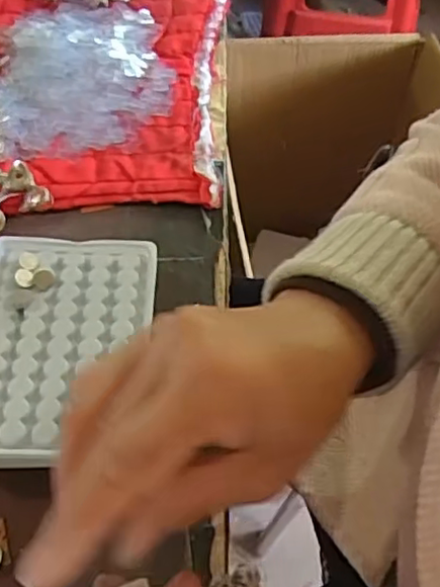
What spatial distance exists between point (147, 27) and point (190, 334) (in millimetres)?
387

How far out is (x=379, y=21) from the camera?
1577 mm

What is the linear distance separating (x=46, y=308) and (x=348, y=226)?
17.0 centimetres

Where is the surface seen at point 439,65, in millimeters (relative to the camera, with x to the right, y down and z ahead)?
(331, -345, 961)

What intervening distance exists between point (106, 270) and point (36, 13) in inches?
11.12

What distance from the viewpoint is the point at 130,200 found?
43.6 cm

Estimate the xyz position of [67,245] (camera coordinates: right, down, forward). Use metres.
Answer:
(-0.090, -0.029, 0.384)

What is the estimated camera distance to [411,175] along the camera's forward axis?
33.7cm

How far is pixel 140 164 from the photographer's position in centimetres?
44.7

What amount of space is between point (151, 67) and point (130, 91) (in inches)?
1.33

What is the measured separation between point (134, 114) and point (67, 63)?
69 mm

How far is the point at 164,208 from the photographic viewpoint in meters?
0.43

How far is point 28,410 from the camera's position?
0.33 meters

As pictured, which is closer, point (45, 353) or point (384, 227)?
point (384, 227)

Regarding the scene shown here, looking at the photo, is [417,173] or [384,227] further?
[417,173]

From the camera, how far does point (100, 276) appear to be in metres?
0.38

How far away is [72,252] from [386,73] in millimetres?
730

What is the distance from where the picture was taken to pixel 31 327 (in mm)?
354

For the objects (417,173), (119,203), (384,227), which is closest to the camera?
(384,227)

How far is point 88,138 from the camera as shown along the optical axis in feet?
1.52

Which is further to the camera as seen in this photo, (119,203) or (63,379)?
(119,203)

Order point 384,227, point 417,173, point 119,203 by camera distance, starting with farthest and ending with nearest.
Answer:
point 119,203
point 417,173
point 384,227

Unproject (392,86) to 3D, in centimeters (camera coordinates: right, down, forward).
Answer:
(26.4, -31.6, 97.2)
